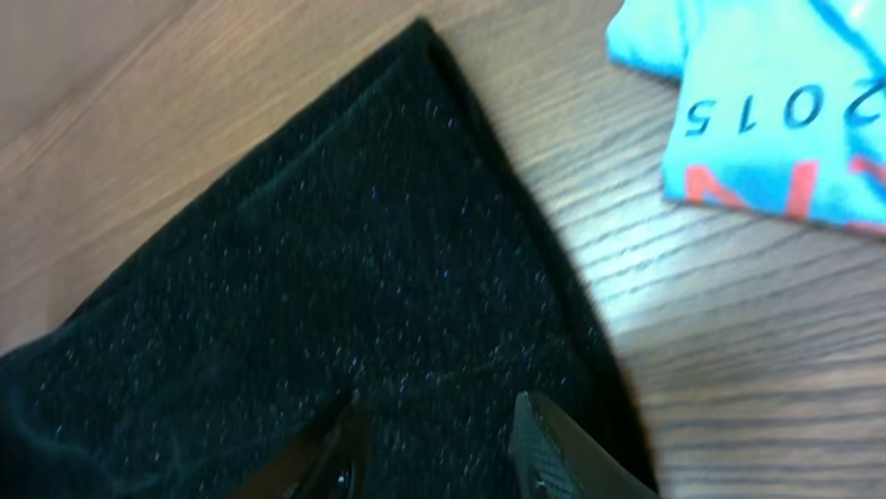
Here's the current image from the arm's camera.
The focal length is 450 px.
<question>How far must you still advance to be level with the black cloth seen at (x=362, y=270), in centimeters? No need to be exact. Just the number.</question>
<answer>16</answer>
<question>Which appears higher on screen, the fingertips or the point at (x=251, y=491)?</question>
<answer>the fingertips</answer>
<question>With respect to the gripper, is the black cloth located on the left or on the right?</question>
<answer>left</answer>
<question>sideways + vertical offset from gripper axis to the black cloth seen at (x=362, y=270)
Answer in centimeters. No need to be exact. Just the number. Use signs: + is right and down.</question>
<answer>-5, 5</answer>
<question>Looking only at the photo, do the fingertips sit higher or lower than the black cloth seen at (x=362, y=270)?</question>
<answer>lower</answer>
